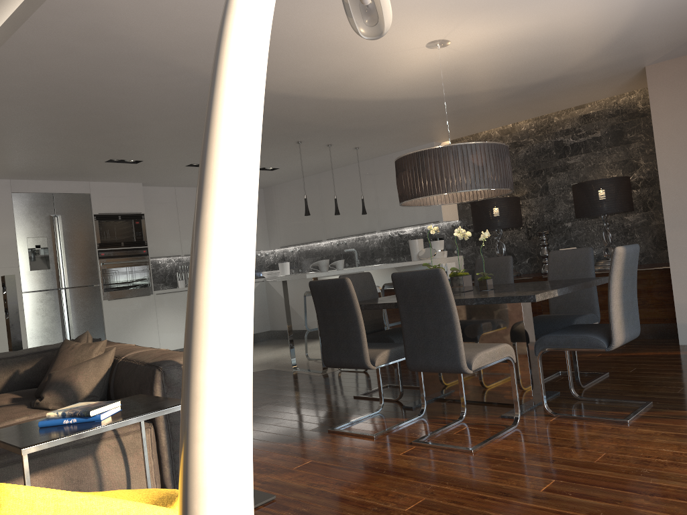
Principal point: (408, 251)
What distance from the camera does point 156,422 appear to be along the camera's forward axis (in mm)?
2825

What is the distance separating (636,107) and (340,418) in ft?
14.9

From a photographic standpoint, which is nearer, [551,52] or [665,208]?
[551,52]

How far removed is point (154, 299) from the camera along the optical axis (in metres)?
8.10

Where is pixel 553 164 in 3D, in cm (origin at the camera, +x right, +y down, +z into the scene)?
(171, -102, 693)

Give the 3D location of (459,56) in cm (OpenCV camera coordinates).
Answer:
(38, -147, 444)

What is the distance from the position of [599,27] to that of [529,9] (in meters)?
0.75

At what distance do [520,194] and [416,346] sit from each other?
440cm

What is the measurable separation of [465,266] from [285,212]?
339 centimetres

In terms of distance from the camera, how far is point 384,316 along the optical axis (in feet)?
21.2

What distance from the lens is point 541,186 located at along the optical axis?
705 centimetres

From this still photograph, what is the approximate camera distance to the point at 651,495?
7.55 feet

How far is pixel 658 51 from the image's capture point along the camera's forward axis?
487cm

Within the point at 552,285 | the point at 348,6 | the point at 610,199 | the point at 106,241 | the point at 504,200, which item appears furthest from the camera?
the point at 106,241

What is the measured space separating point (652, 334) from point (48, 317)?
22.4 feet

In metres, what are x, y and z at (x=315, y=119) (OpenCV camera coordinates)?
(-0.91, -1.30, 5.80)

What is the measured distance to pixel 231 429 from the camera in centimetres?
37

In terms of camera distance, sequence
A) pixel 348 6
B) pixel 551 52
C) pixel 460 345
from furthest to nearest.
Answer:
pixel 551 52, pixel 460 345, pixel 348 6

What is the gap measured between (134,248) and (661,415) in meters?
6.99

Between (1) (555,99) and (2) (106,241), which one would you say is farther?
(2) (106,241)

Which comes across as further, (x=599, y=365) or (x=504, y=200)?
(x=504, y=200)

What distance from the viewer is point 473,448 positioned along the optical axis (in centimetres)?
305

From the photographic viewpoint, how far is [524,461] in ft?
9.27
